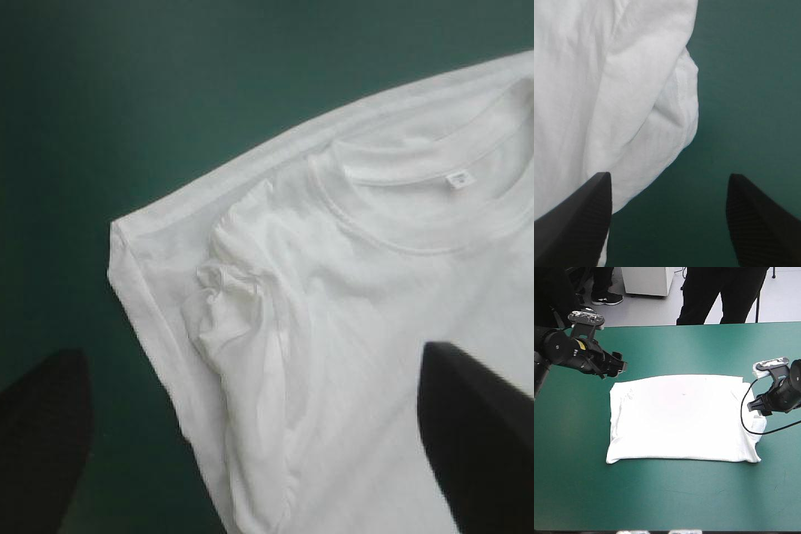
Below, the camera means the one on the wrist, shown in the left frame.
Input: how far is the hand from the shirt at x=399, y=289 at the finger tips
Give it in inches. Reply in plain English.
Output: Measured from the fingertips, the shirt at x=399, y=289 is 10.8 inches away.
Input: You're trying to reach the small label at x=460, y=177. Move left or right? Reply in plain English.
Output: Relative to the end effector, the small label at x=460, y=177 falls on the right.
Input: How far in front of the tool tip does the small label at x=460, y=177 sit along the approach axis, ignoring sideways offset? Give it in inches. Reply in plain English.
Output: The small label at x=460, y=177 lies ahead of the gripper tips, along the gripper axis, by 11.0 inches.
